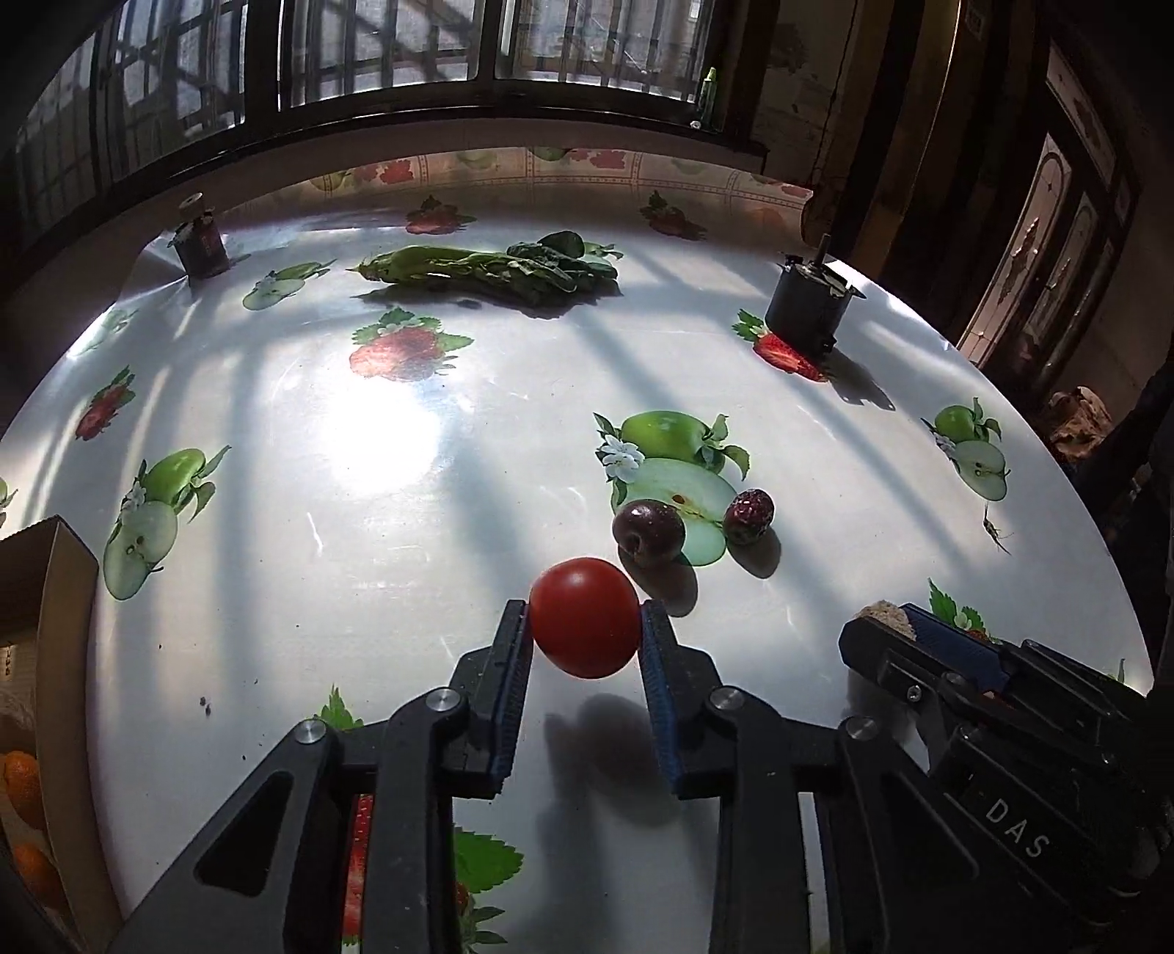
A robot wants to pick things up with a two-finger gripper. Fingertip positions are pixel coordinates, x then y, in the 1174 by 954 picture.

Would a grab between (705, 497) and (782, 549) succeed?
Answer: Yes

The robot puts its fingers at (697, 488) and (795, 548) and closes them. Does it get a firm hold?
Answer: Yes

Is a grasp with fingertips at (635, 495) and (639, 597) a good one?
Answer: Yes

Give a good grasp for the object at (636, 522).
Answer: [[630, 491], [662, 602]]

